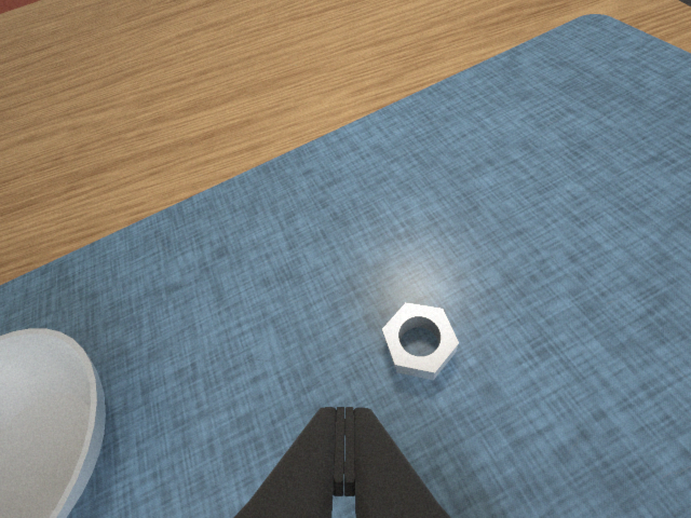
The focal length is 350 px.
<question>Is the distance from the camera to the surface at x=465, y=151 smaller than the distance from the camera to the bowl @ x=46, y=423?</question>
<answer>No.</answer>
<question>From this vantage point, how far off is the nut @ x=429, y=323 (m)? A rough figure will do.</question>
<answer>The depth is 0.18 m.</answer>
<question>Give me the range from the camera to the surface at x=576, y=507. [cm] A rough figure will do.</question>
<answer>14 cm.</answer>
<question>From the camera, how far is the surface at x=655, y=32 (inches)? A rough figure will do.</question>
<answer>Somewhere near 11 in.</answer>
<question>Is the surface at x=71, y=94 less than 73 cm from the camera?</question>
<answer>Yes.</answer>
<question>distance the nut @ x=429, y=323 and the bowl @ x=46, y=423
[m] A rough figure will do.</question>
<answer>My estimate is 0.22 m.</answer>
